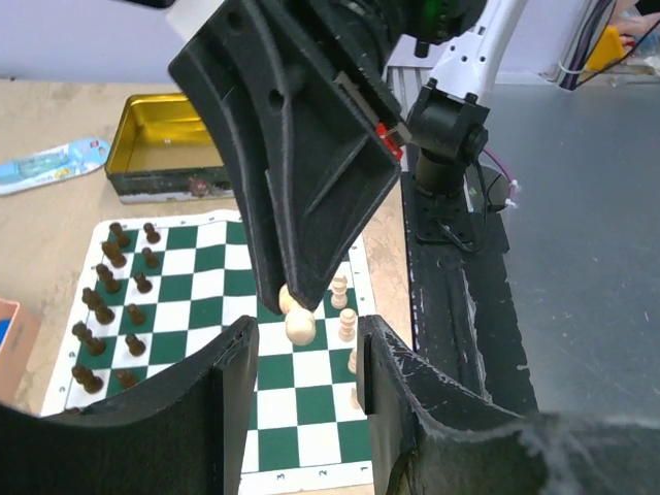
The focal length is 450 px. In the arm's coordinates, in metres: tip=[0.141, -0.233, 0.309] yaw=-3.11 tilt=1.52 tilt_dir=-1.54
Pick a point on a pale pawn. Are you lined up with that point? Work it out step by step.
Pale pawn: pixel (301, 319)
Where the gripper would land if lowered straight down: (315, 346)
Offset right in the image ≈ -0.006 m
Offset up in the image ≈ 0.010 m
Image right, in the arm's axes = (cos(yaw), sin(yaw)) = (cos(-3.11), sin(-3.11)) = (-1.000, -0.032)
Image up, in the arm's axes = (-sin(yaw), cos(yaw)) = (0.032, -1.000)
Move = offset right × image right + offset up × image up = -0.006 × (-1.000, -0.032) + 0.010 × (0.032, -1.000) = (0.006, -0.010) m
New position = tip + move = (0.141, -0.233) + (0.006, -0.010) = (0.147, -0.243) m
Length of the move = √(0.006² + (-0.010)²) = 0.012 m
Lined up (within 0.02 m)? 0.012 < 0.02, so yes
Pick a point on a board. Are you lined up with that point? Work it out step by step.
Board: pixel (306, 443)
Where the gripper would land if lowered straight down: (315, 346)
Offset right in the image ≈ -0.026 m
Offset up in the image ≈ 0.046 m (measured parallel to the ground, though from here the point appears below the landing spot)
Image right, in the arm's axes = (cos(yaw), sin(yaw)) = (cos(-3.11), sin(-3.11)) = (-1.000, -0.032)
Image up, in the arm's axes = (-sin(yaw), cos(yaw)) = (0.032, -1.000)
Move = offset right × image right + offset up × image up = -0.026 × (-1.000, -0.032) + 0.046 × (0.032, -1.000) = (0.027, -0.045) m
New position = tip + move = (0.141, -0.233) + (0.027, -0.045) = (0.168, -0.278) m
Length of the move = √(0.027² + (-0.045)²) = 0.052 m
Lined up (within 0.02 m)? 0.052 ≥ 0.02, so no
